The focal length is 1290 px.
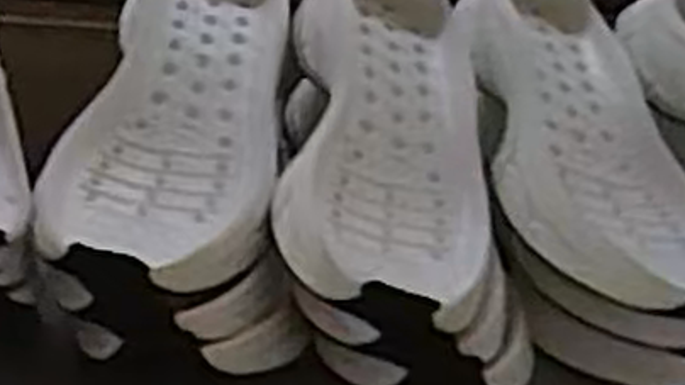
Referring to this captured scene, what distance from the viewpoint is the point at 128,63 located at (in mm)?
705

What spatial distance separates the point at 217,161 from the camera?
67.2cm

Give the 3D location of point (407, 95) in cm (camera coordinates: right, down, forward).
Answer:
(3.7, -5.5, 73.6)

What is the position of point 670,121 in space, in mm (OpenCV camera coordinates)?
(196, -42, 779)

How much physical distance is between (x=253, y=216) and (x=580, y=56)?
0.843 feet

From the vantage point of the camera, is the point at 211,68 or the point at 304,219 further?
the point at 211,68

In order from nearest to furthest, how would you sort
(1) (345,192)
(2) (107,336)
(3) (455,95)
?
(2) (107,336), (1) (345,192), (3) (455,95)

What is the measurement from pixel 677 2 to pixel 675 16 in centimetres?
1.1

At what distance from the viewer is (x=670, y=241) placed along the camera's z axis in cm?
68.3

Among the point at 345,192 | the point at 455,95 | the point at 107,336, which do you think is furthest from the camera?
the point at 455,95

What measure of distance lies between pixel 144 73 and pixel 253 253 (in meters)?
0.131

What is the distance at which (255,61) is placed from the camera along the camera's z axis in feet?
2.385

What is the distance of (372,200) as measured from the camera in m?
0.665

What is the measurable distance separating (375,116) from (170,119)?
113 millimetres

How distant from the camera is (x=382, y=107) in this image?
0.723m

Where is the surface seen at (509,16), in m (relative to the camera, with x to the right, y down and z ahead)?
(0.101, -0.107, 0.795)

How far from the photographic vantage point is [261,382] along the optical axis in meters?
0.622

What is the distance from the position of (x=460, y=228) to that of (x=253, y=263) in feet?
0.365

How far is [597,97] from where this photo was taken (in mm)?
772

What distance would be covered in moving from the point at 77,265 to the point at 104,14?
108.3 centimetres

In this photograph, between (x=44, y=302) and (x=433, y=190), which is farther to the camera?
(x=433, y=190)

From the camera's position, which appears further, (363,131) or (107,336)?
(363,131)

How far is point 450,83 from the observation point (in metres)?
0.752
